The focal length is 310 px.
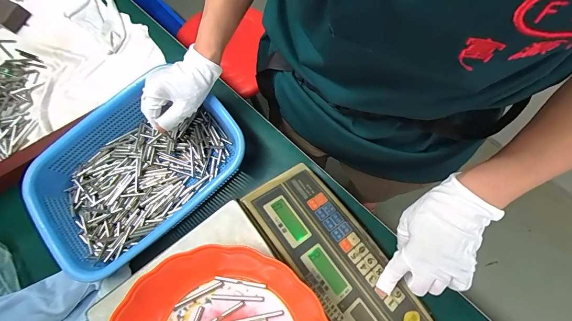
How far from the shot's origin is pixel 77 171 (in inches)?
18.32

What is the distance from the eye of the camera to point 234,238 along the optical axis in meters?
0.331

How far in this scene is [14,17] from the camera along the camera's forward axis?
0.544 metres

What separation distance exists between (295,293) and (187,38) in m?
0.851

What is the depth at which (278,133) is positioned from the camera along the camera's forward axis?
1.549ft

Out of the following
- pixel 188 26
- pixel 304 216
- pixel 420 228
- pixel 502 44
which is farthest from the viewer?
pixel 188 26

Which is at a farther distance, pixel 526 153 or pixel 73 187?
pixel 73 187

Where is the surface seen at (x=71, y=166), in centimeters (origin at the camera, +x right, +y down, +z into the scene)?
(-32.2, 0.9, 45.9)

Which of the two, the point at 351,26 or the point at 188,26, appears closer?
the point at 351,26

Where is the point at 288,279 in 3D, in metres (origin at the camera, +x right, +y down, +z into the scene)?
(0.003, 0.111, 0.283)

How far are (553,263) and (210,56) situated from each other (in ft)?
4.892

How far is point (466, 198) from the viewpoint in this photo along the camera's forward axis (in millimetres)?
302

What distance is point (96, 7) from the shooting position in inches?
22.04

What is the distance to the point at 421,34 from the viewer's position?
0.162 m

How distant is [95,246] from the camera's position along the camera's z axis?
16.54 inches

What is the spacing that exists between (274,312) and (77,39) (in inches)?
23.35

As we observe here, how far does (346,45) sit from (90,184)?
44.3 cm

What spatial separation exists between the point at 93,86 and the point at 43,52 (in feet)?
0.338

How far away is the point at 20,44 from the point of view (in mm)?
565

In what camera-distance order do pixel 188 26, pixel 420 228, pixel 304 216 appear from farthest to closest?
pixel 188 26
pixel 304 216
pixel 420 228

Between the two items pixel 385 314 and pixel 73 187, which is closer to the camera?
pixel 385 314

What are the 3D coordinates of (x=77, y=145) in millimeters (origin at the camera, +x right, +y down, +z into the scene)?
(-304, -22, 445)

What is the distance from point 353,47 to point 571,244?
1.515 meters
